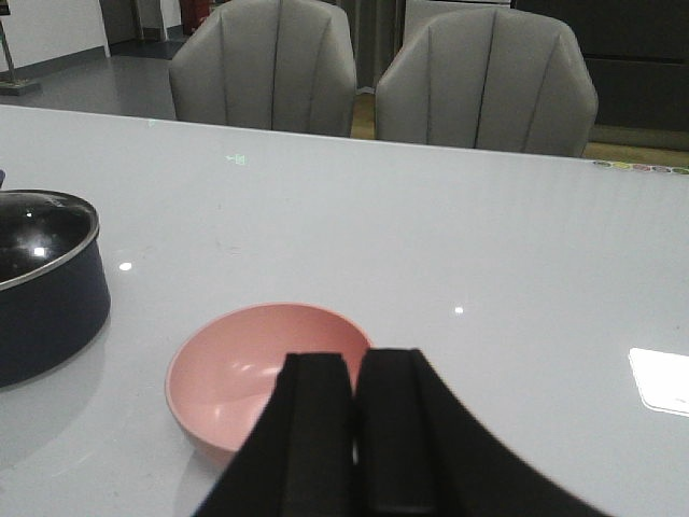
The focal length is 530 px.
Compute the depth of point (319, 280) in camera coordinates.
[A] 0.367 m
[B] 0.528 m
B
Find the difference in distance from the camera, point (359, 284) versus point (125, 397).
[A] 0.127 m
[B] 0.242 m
A
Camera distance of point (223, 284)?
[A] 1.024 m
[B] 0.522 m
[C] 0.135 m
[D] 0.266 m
B
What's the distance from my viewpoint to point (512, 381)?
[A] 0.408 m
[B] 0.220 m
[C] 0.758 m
A
